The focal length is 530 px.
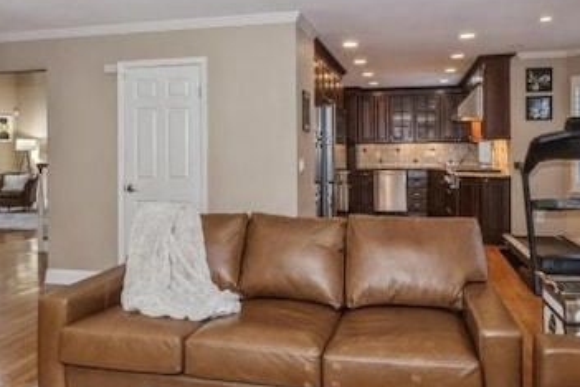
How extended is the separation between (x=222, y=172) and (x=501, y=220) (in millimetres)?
4132

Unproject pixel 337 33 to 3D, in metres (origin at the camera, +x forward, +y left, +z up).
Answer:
(5.50, -0.50, 1.67)

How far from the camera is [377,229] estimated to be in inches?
118

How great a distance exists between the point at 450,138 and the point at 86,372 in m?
8.60

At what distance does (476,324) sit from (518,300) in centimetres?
269

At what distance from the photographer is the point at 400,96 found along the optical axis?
10.1m

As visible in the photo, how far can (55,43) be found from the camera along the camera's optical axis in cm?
525

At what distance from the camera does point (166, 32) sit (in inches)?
195

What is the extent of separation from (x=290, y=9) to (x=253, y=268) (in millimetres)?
2472

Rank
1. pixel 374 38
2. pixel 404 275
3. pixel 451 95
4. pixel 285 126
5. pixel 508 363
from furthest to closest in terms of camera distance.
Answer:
pixel 451 95 → pixel 374 38 → pixel 285 126 → pixel 404 275 → pixel 508 363

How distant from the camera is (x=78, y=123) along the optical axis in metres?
5.24

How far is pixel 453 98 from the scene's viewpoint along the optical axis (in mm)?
9911

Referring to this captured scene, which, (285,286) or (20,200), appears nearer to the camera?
(285,286)

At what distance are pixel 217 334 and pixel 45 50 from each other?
4.07 metres

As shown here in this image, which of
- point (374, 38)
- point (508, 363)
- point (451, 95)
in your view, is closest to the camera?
point (508, 363)

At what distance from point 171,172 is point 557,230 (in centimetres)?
489

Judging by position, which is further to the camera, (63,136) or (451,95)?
(451,95)

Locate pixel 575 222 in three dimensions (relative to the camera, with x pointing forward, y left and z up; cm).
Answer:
(664, -354, -35)

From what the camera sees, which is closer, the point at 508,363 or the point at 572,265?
the point at 508,363

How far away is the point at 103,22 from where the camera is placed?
16.0ft

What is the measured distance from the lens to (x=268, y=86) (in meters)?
4.72

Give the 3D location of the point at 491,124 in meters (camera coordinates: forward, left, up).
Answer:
(7.05, -2.67, 0.92)

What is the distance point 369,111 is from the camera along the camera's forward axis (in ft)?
33.7
